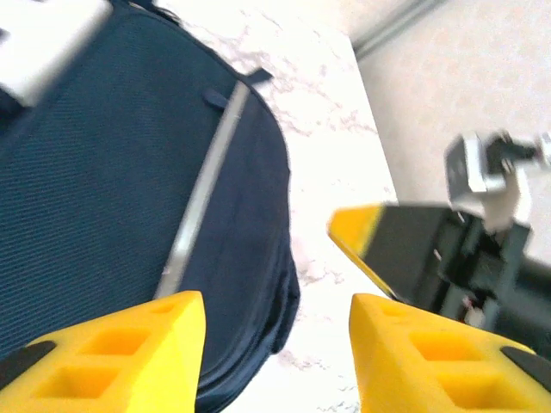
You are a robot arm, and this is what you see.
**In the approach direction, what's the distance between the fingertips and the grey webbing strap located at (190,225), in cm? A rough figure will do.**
roughly 11 cm

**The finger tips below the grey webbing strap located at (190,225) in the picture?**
yes

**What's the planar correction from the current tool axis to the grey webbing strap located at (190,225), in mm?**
left: 56 mm, down: 45 mm

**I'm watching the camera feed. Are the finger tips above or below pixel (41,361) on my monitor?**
above

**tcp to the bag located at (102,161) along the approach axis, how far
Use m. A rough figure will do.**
roughly 0.11 m

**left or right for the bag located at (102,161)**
left

